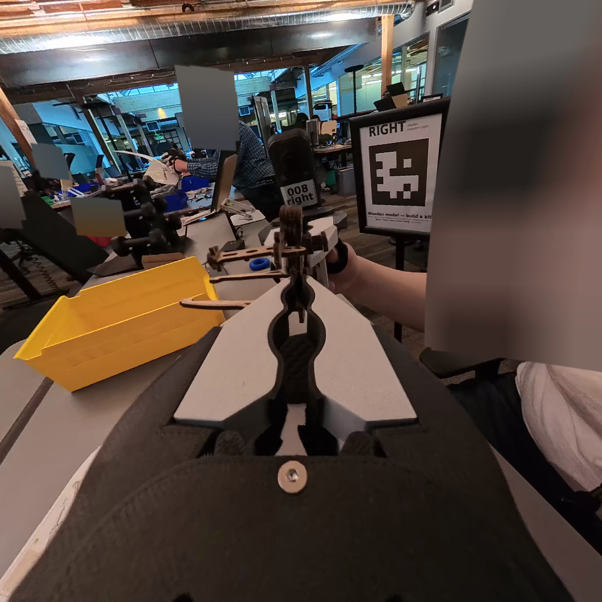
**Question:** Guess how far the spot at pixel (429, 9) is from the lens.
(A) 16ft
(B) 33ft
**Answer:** A

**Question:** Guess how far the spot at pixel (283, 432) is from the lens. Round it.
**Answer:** 1ft

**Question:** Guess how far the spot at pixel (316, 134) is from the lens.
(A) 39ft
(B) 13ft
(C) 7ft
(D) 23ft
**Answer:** B

